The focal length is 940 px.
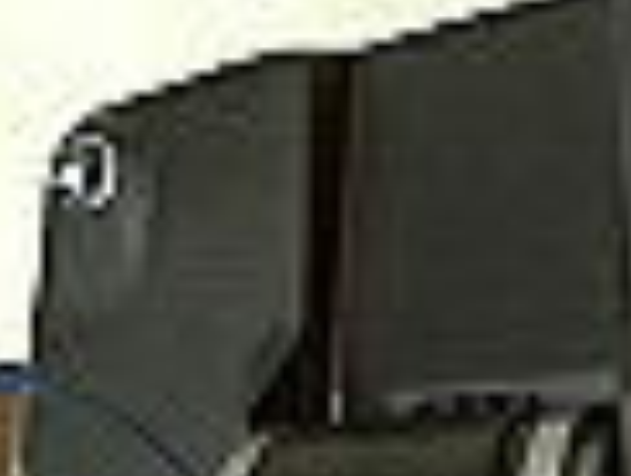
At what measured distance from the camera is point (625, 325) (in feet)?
1.471

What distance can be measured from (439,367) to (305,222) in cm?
11.8

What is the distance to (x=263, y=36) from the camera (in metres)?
0.950

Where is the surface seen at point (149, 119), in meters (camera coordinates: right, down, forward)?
(-0.108, -0.080, 0.650)

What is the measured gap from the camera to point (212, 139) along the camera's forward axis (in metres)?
0.614

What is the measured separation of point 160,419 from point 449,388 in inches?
7.26

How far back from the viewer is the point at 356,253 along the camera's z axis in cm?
56.8

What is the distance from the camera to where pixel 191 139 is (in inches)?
24.60

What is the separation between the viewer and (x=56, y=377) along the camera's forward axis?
648 mm

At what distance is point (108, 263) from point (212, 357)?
4.61 inches

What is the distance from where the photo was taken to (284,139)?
0.578 m

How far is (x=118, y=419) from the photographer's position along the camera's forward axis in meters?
0.604

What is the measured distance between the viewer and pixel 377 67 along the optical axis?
605 mm

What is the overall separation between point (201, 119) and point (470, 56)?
0.591ft

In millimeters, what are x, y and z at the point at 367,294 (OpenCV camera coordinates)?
(32, 33, 554)

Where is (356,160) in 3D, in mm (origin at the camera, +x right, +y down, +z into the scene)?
(27, -49, 587)
